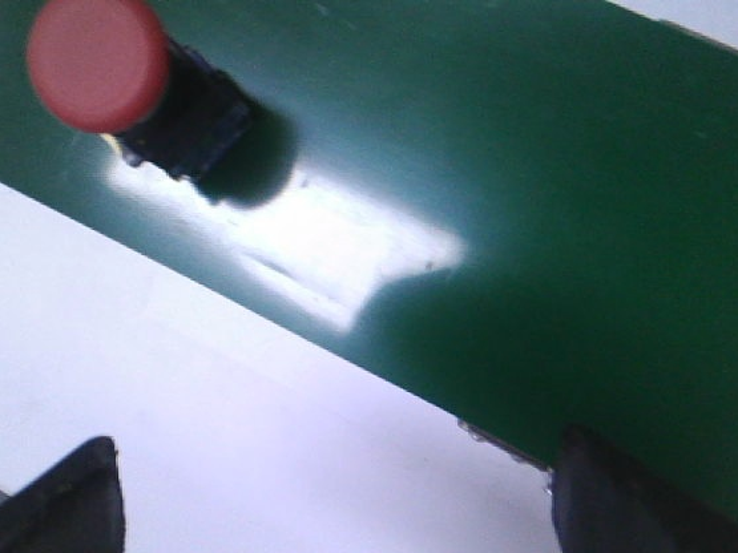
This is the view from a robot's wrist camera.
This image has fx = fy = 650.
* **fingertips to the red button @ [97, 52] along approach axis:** 79 mm
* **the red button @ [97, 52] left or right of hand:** Left
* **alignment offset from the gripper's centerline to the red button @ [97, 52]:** 63 mm left, 72 mm up
